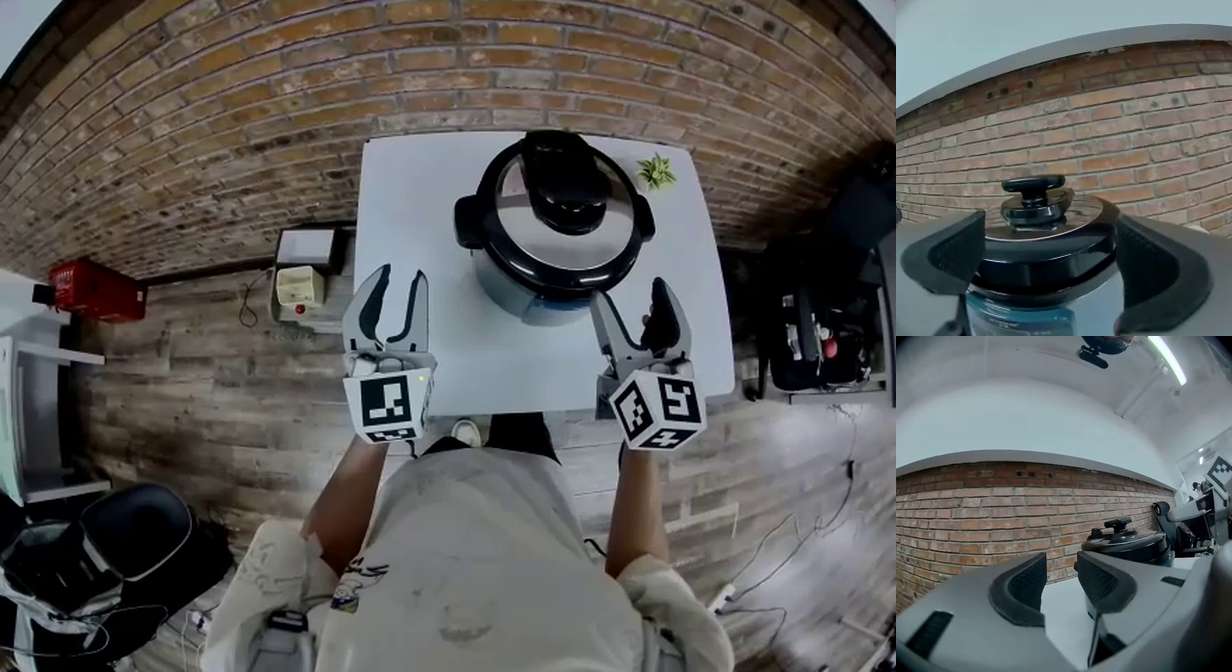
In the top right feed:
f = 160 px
Question: What depth would a depth sensor at the camera report for point x=999, y=154?
Answer: 0.594 m or so.

Question: What depth would a depth sensor at the camera report for point x=1073, y=153?
Answer: 0.539 m or so.

Question: What depth would a depth sensor at the camera report for point x=1081, y=108?
Answer: 0.529 m or so.

Question: What depth would a depth sensor at the camera report for point x=1014, y=109?
Answer: 0.572 m or so.

